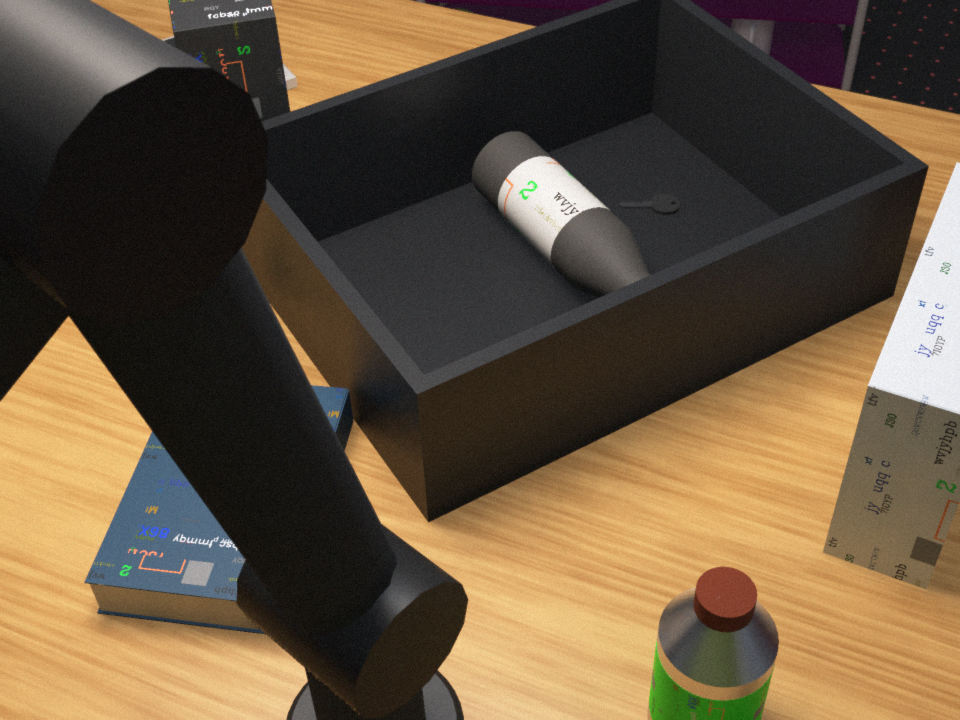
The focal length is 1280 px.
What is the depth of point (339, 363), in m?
0.861
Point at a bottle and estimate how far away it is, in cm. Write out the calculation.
Location: (713, 652)
Opposite edges: (657, 639), (776, 654)
Span in pixels = sqrt((776 - 657)**2 + (654 - 639)**2) = 120 px
Actual span ~ 6.0 cm
Depth = focal length * actual span / span in pixels = 1280 * 6.0 / 120 = 64.0 cm
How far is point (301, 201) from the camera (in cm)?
98.3
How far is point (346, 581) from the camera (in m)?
0.531
